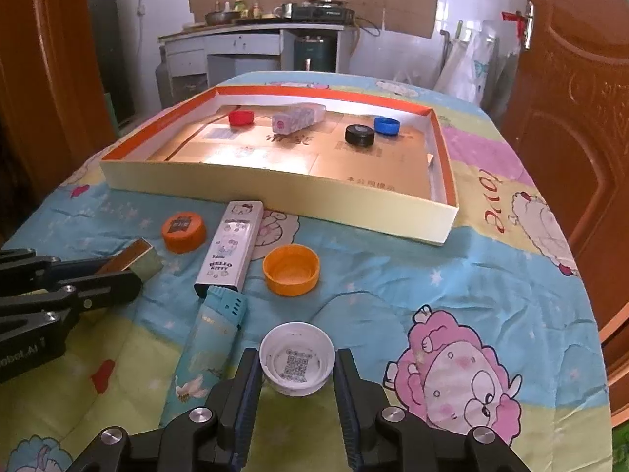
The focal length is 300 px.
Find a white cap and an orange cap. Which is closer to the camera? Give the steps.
White cap: at (295, 353), depth ≈ 12.6 cm
Orange cap: at (184, 234), depth ≈ 17.9 cm
Comparison: 12.6 < 17.9
Closer to the camera: white cap
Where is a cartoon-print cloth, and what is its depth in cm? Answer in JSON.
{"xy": [480, 329], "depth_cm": 14.6}
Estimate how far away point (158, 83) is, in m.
1.834
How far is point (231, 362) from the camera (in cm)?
13.6
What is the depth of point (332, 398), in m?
0.125
